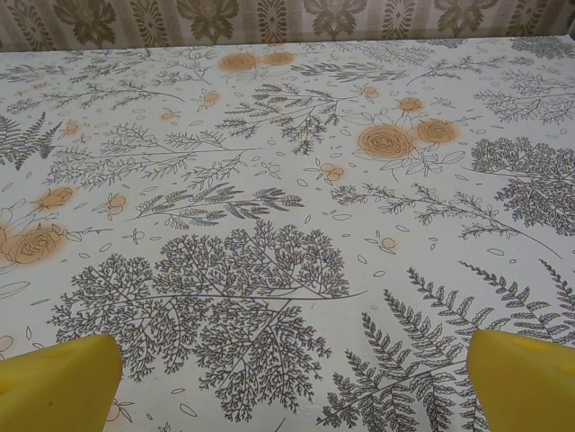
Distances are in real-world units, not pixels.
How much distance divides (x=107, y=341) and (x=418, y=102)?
286 mm

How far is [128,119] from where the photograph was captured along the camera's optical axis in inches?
11.60

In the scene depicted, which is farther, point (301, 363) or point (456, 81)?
point (456, 81)

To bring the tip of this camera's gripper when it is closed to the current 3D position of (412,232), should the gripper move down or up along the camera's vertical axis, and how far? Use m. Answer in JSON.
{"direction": "up", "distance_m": 0.026}

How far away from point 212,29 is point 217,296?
34.3 centimetres

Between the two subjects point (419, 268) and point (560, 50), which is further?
point (560, 50)

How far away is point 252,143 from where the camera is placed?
26.6 cm

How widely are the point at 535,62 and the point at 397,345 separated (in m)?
0.320

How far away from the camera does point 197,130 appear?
28.0cm

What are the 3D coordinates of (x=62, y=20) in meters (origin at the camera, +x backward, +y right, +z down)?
(-0.400, -0.263, -0.225)

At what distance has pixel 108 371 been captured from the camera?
0.089 meters

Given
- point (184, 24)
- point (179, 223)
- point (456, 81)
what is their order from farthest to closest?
1. point (184, 24)
2. point (456, 81)
3. point (179, 223)

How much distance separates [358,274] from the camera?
19.0 centimetres

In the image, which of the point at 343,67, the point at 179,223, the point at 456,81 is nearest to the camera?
the point at 179,223

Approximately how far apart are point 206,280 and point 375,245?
0.097m

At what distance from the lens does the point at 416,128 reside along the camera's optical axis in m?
0.270

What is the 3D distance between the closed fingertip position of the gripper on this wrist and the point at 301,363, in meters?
0.075

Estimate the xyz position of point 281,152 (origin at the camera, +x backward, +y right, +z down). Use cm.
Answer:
(-25.8, -0.6, -4.6)

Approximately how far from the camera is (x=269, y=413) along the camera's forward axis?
14.8cm

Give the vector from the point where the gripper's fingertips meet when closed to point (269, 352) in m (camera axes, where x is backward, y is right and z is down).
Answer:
(-0.071, -0.011, 0.028)

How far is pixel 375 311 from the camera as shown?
17.5 cm

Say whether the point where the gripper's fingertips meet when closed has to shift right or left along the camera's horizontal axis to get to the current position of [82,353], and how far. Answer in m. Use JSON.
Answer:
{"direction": "left", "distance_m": 0.049}

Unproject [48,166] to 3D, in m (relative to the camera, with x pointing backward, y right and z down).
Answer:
(-0.259, -0.180, -0.037)

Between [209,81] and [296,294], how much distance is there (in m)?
0.236

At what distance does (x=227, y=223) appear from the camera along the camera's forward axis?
0.710ft

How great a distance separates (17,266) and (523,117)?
1.202ft

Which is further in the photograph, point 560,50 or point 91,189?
point 560,50
